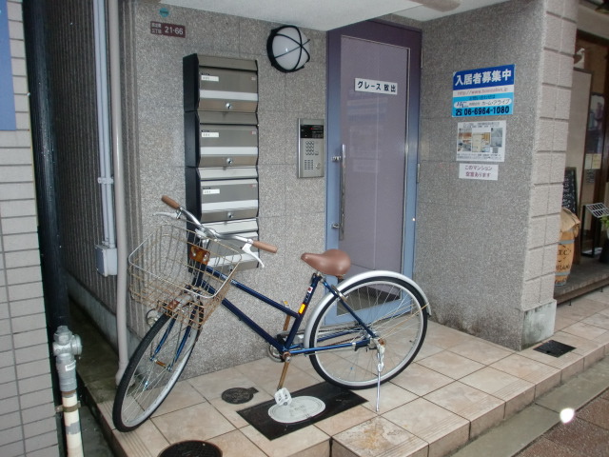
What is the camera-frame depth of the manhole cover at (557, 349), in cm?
319.4
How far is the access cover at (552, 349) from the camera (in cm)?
319.4
